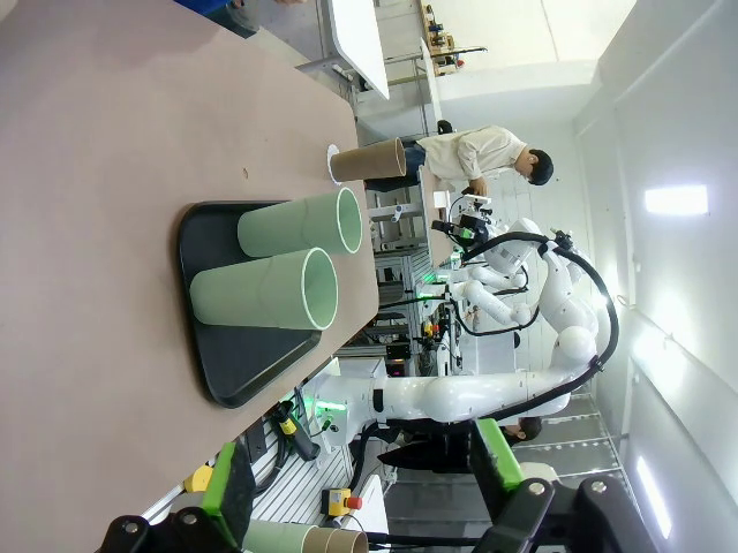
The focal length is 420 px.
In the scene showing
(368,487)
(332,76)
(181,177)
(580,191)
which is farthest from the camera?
(580,191)

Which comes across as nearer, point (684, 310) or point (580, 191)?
point (684, 310)

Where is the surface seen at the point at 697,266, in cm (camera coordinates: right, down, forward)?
(259.9, -14.6, 249.6)

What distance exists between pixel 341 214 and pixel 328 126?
0.523 meters

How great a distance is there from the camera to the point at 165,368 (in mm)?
419

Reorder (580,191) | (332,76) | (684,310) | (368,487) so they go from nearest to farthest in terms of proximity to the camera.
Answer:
1. (368,487)
2. (684,310)
3. (332,76)
4. (580,191)

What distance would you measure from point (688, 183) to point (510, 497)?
11.843ft

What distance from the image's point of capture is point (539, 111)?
13.981 feet

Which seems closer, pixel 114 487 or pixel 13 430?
pixel 13 430

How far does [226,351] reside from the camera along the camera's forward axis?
530mm

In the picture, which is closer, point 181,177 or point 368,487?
point 181,177

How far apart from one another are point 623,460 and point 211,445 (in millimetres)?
4610

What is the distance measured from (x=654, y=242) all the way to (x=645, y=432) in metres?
1.837

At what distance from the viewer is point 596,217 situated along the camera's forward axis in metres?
4.433

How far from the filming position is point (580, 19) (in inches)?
140.52

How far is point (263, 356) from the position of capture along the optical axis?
62.1cm

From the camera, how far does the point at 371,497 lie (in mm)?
1215

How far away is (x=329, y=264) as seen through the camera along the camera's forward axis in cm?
46.9

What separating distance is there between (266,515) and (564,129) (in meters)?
5.122

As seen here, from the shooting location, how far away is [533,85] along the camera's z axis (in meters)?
3.907

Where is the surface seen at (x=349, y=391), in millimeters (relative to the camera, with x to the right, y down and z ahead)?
(-27, 265, 1029)

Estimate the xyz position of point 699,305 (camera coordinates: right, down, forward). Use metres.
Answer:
(2.598, 0.156, 2.467)

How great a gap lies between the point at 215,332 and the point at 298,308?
0.161 metres
